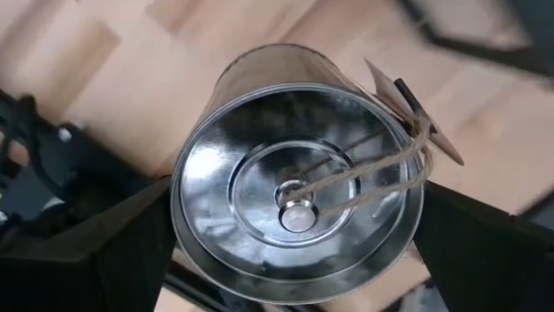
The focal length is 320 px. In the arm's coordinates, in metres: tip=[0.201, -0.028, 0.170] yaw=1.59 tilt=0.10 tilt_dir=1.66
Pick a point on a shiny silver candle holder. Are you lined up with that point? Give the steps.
Shiny silver candle holder: at (295, 173)
Going straight down, the gripper lands at: (296, 193)
Offset right in the picture ≈ -0.004 m
Offset up in the picture ≈ 0.015 m
Picture right, in the arm's axes = (cos(yaw), sin(yaw)) = (cos(1.59), sin(1.59)) = (-0.019, 1.000)
Picture up, in the arm's axes = (-sin(yaw), cos(yaw)) = (-1.000, -0.019)
Move = offset right × picture right + offset up × picture up = -0.004 × (-0.019, 1.000) + 0.015 × (-1.000, -0.019) = (-0.015, -0.004) m
Target = tip + move = (0.201, -0.028) + (-0.015, -0.004) = (0.186, -0.032) m
Distance to move = √((-0.015)² + (-0.004)²) = 0.016 m
Lined up (within 0.02 m)? 0.016 < 0.02, so yes
